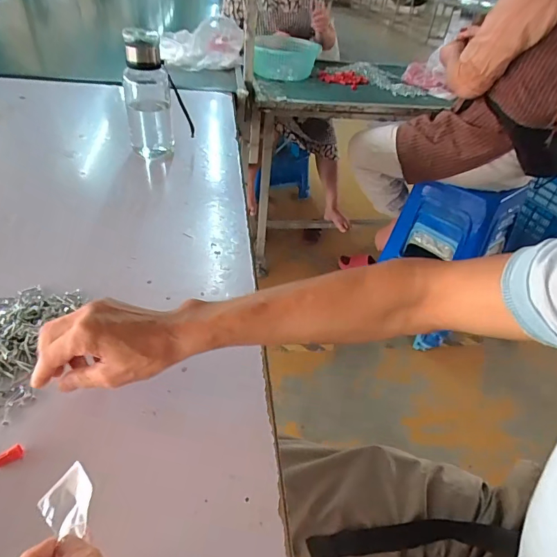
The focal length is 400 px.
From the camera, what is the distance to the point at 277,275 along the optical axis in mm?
1849

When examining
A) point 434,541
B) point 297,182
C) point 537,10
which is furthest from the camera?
point 297,182

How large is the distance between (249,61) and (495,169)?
2.911 feet

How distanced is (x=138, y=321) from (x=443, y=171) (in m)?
1.187

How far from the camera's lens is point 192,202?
0.715m

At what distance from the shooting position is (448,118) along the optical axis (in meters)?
1.238

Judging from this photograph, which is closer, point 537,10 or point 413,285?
point 413,285

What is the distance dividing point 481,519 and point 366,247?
1.780m

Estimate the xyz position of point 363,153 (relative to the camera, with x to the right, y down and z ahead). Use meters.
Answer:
(0.295, -0.435, 1.392)

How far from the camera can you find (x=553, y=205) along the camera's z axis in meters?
2.289

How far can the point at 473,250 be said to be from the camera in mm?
1386

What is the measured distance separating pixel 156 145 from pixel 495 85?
0.956 meters

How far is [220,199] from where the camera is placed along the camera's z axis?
0.723 m

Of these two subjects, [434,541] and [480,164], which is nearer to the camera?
[434,541]

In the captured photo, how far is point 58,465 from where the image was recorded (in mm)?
348

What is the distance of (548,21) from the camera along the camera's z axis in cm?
101.5

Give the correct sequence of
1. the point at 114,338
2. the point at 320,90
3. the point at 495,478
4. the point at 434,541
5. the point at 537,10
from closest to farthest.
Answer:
1. the point at 114,338
2. the point at 434,541
3. the point at 537,10
4. the point at 495,478
5. the point at 320,90

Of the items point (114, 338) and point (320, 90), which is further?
point (320, 90)

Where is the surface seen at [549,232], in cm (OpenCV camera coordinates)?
(127.7, -21.9, 189.0)

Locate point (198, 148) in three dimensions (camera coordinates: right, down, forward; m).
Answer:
(-0.176, -0.286, 0.879)

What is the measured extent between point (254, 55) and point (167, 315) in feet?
4.440

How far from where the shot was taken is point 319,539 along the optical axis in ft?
1.460

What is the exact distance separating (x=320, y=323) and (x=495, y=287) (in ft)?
0.490
